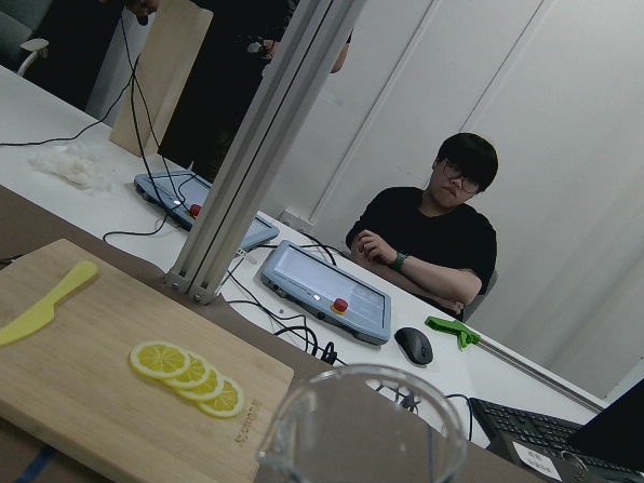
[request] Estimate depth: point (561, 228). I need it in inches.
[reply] 97.6 inches
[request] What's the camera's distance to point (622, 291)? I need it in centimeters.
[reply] 220.2 centimeters
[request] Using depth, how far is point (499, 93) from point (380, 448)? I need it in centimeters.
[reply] 238.6 centimeters
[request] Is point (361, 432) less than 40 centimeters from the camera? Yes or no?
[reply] Yes
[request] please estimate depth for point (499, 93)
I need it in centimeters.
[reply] 232.1 centimeters
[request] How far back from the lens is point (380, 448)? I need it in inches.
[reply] 8.3 inches
